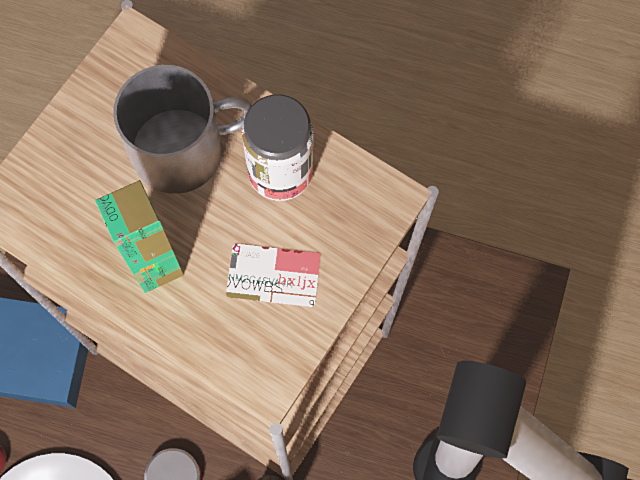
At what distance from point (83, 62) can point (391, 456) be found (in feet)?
2.826

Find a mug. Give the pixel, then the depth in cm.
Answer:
(171, 125), 108.1 cm

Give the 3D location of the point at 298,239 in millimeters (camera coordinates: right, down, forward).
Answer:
(-21, 0, 1052)

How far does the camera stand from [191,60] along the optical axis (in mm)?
1106

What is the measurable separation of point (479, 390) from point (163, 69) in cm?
44.1

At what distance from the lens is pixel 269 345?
102.2 centimetres

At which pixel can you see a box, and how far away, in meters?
(139, 236), 0.883 meters

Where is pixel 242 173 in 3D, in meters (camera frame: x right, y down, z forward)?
(-0.077, -0.066, 1.071)

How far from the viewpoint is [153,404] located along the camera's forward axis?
5.607 feet

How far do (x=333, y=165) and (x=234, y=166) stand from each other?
0.324 ft

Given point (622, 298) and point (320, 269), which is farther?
point (622, 298)

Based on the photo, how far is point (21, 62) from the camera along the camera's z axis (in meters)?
2.538

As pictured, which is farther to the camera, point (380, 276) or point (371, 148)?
point (371, 148)

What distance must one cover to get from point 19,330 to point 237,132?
746mm

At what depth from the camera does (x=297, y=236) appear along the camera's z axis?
105.3 cm

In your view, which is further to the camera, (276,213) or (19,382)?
(19,382)

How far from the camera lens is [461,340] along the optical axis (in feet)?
5.720

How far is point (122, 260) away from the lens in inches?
41.12

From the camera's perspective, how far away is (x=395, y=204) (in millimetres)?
1064
